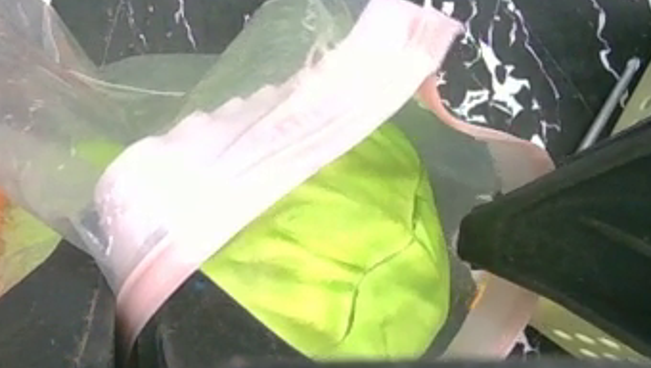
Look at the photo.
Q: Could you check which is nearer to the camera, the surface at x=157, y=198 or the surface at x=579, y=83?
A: the surface at x=157, y=198
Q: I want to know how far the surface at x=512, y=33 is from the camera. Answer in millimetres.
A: 439 mm
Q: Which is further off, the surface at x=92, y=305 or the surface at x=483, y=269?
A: the surface at x=483, y=269
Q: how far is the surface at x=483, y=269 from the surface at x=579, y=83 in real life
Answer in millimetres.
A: 245 mm
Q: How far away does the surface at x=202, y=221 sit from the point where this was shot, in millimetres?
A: 106 mm
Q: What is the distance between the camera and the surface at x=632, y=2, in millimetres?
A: 464 mm
